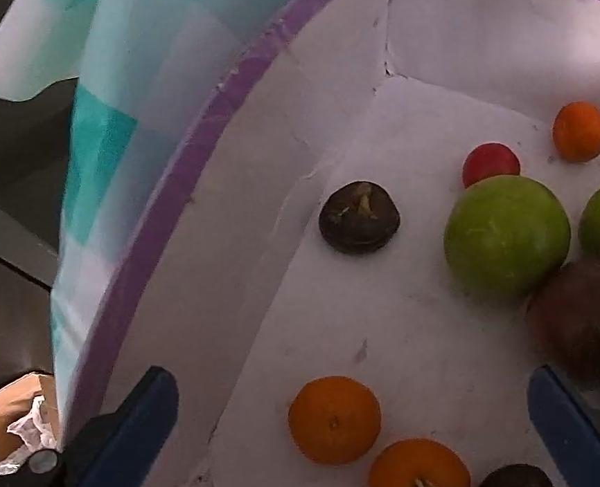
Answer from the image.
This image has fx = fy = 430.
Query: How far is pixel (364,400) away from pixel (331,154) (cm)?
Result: About 14.1 cm.
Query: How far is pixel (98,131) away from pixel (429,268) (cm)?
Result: About 17.5 cm.
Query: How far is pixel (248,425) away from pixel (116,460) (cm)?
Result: About 13.4 cm.
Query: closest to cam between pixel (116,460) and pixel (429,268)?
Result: Pixel (116,460).
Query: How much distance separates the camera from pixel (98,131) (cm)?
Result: About 14.6 cm.
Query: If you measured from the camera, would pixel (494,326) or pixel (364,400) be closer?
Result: Pixel (364,400).
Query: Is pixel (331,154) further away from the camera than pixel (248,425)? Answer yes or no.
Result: Yes.
